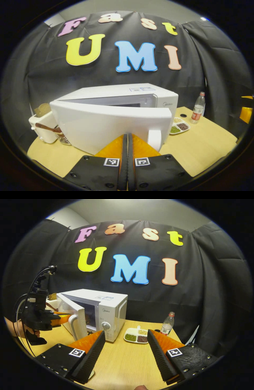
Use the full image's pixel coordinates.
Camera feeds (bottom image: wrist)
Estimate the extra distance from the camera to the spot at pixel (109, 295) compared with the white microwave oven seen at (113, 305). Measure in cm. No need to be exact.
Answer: 19cm
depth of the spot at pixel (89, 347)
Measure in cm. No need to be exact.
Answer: 8cm
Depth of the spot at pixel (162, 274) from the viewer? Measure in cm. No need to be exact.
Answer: 68cm
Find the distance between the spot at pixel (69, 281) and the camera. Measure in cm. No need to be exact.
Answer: 80cm
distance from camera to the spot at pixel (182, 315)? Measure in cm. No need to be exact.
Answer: 66cm
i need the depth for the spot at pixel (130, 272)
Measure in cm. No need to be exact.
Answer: 72cm
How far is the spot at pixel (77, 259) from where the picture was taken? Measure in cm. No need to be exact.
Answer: 75cm
